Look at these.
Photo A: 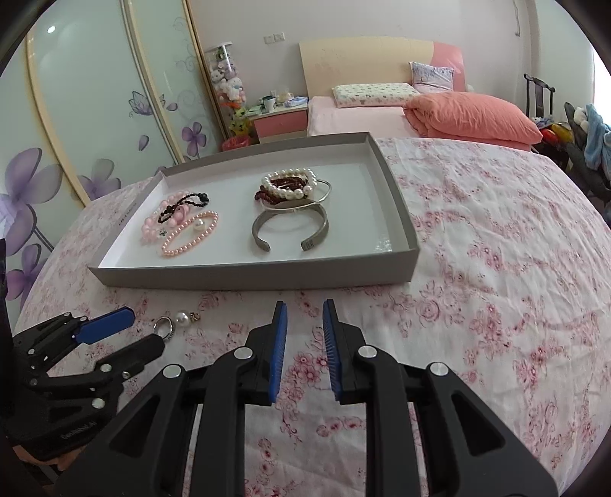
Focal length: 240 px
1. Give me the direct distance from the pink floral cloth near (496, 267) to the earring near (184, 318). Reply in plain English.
The estimated distance from the earring near (184, 318) to the pink floral cloth near (496, 267) is 0.248 m.
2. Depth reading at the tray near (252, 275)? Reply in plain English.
In this image, the depth of the tray near (252, 275) is roughly 0.152 m.
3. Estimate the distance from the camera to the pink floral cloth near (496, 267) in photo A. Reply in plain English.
Along the camera's viewing axis, the pink floral cloth near (496, 267) in photo A is 0.143 m out.
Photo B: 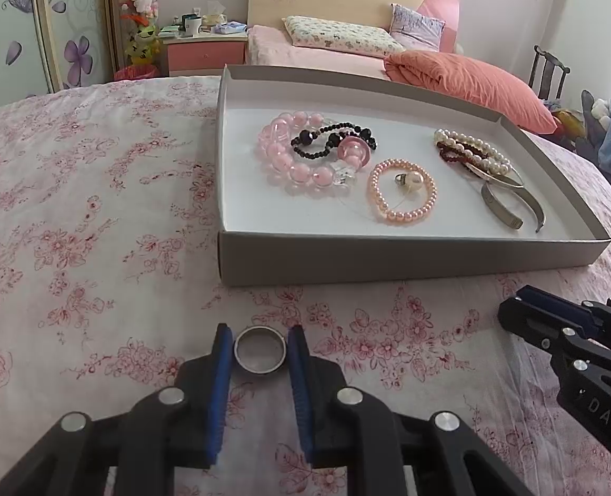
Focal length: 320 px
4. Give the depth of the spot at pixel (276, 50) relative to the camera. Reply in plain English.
The spot at pixel (276, 50) sits 1.344 m from the camera.
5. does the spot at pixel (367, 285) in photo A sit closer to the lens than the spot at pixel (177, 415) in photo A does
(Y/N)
N
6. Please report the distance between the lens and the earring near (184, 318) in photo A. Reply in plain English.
The distance between the lens and the earring near (184, 318) in photo A is 0.154 m.
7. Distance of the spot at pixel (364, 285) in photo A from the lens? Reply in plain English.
The distance from the camera to the spot at pixel (364, 285) in photo A is 0.158 m.
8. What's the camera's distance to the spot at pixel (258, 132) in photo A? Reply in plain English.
From the lens, the spot at pixel (258, 132) in photo A is about 1.754 m away.
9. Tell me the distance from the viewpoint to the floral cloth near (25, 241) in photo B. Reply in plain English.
The floral cloth near (25, 241) in photo B sits 0.132 m from the camera.
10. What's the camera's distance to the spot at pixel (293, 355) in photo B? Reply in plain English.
Looking through the camera, the spot at pixel (293, 355) in photo B is about 0.101 m away.
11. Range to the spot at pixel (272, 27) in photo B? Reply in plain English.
From the lens, the spot at pixel (272, 27) in photo B is about 1.671 m away.
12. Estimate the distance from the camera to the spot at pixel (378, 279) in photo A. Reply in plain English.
Seen from the camera, the spot at pixel (378, 279) in photo A lies at a depth of 0.149 m.
